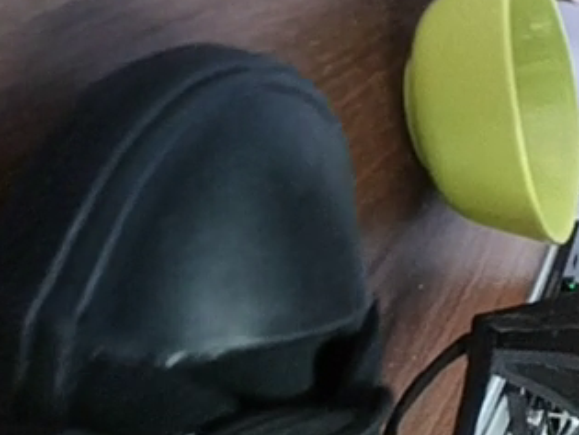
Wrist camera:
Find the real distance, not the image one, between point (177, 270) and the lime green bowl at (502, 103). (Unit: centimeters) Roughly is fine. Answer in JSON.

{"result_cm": 13}

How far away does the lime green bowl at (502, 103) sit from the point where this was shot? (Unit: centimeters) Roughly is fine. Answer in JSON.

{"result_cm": 18}

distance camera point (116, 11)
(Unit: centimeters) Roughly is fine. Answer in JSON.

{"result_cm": 13}

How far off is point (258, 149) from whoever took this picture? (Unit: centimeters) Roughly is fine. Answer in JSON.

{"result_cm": 11}

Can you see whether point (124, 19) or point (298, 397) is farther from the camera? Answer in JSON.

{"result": "point (124, 19)"}

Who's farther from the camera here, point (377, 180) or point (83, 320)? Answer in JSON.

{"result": "point (377, 180)"}

